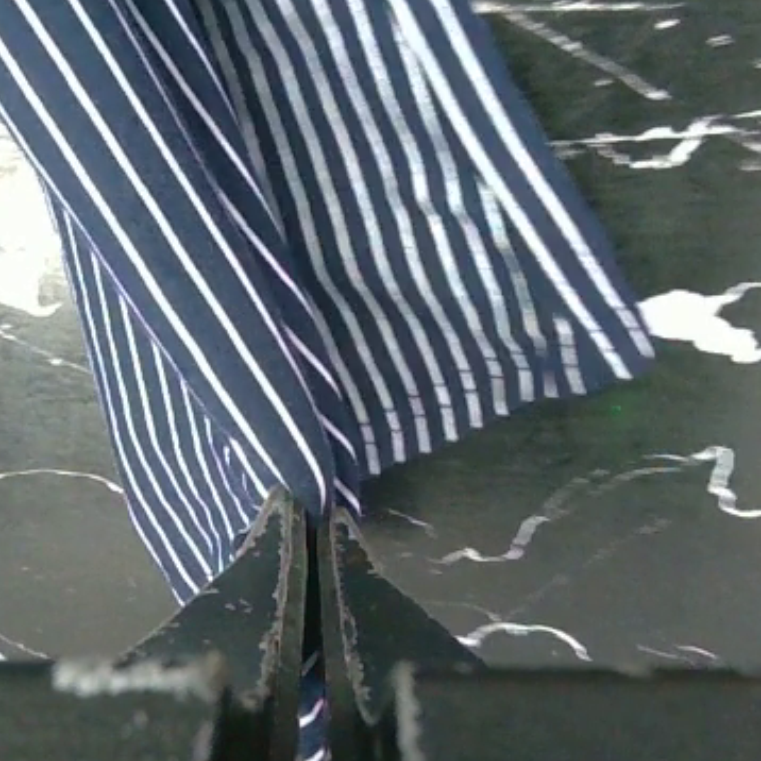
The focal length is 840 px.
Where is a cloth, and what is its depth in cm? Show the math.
Pixel: (336, 251)
Edges: (59, 233), (491, 44)
Span in pixels = sqrt((491 - 59)^2 + (233 - 44)^2) = 472 px
Real span: about 9.9 cm
Depth = focal length * real span / span in pixels = 840 * 9.9 / 472 = 17.6 cm
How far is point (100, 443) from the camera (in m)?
0.21
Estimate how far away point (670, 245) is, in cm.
17.7
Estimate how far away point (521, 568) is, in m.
0.20
